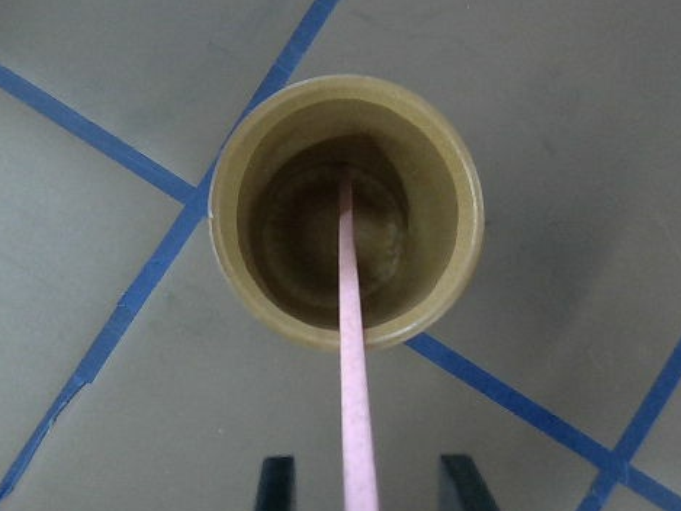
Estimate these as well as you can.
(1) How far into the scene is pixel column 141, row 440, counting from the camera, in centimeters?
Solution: I'd estimate 32 cm.
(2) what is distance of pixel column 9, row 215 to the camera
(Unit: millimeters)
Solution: Estimated at 319 mm.
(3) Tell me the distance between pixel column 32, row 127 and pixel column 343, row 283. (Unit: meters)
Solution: Roughly 0.19 m in a straight line.
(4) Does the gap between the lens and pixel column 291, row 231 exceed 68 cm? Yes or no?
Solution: no
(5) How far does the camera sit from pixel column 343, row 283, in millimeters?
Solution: I'd estimate 221 mm.
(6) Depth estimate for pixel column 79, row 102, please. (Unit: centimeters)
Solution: Its depth is about 32 cm.
